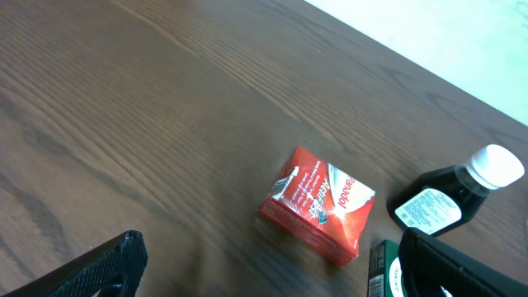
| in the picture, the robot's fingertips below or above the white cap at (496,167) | below |
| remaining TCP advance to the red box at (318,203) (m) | 0.106 |
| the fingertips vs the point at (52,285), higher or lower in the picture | higher |
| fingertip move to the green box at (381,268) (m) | right: 0.095, down: 0.109, forward: 0.080 |
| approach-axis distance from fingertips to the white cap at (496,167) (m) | 0.099 |
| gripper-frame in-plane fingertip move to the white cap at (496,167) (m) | right: 0.170, down: 0.025 |
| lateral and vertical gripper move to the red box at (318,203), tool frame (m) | right: 0.044, down: 0.064 |
